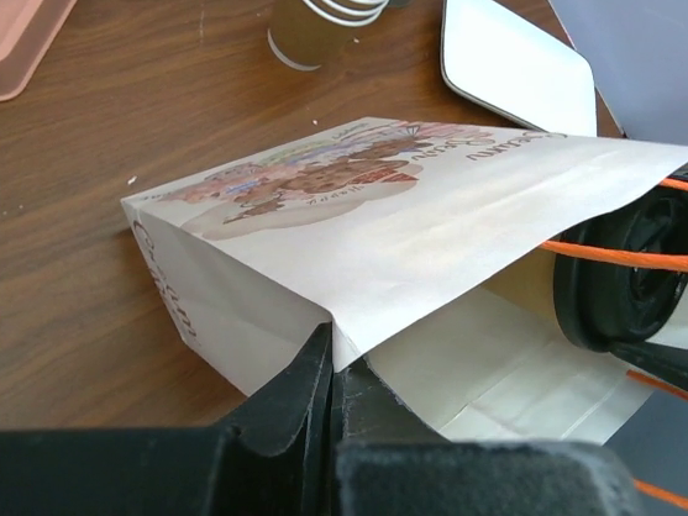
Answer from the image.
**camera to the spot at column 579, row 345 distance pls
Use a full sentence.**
The spot at column 579, row 345 sits 20.8cm from the camera.

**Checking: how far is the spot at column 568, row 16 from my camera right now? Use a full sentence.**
The spot at column 568, row 16 sits 74.3cm from the camera.

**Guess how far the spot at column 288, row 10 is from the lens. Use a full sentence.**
The spot at column 288, row 10 lies at roughly 39.6cm from the camera.

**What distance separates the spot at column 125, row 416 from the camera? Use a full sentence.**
Along the camera's viewing axis, the spot at column 125, row 416 is 33.6cm out.

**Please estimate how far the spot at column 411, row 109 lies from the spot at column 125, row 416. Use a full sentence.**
The distance of the spot at column 411, row 109 from the spot at column 125, row 416 is about 39.7cm.

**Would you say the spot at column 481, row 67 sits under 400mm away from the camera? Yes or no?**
No

